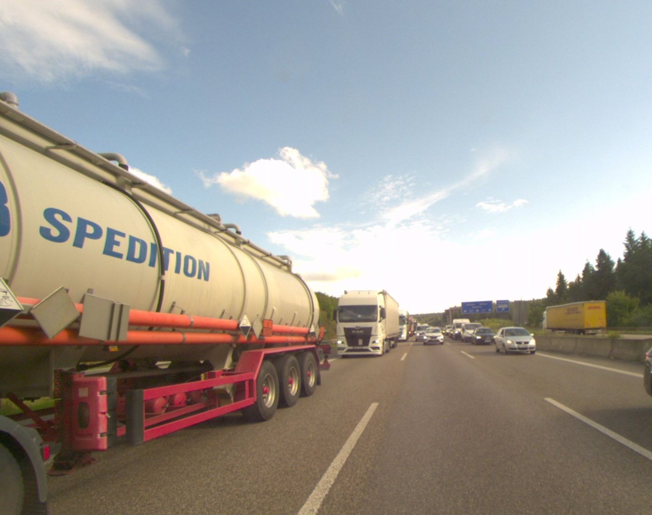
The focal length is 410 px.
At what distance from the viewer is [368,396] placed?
32.2ft

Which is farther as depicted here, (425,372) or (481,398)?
(425,372)

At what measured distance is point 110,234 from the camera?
478 cm

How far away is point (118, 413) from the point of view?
13.7 ft

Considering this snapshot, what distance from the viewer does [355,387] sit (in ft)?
38.7

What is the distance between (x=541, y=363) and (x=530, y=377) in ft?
15.8

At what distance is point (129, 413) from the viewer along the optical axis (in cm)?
415

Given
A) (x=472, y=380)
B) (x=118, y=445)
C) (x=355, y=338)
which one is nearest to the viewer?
(x=118, y=445)

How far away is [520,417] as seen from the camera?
255 inches

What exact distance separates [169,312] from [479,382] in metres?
8.78

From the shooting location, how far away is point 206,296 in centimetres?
622

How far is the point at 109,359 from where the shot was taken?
4.33m

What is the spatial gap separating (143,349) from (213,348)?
1.33 meters

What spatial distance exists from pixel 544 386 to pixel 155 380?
8704mm

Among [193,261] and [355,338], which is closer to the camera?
[193,261]

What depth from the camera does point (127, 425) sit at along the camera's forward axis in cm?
420

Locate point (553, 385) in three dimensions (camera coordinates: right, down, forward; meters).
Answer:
(6.03, 3.32, 9.64)

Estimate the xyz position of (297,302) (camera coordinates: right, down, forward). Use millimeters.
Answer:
(-571, 1093, 10019)

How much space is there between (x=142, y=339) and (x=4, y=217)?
1.50m

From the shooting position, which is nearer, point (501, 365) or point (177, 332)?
point (177, 332)

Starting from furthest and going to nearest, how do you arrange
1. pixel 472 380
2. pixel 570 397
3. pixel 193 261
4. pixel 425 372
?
1. pixel 425 372
2. pixel 472 380
3. pixel 570 397
4. pixel 193 261

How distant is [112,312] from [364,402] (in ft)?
19.6

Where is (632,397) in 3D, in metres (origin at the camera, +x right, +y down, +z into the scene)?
(6.46, 2.88, 7.22)
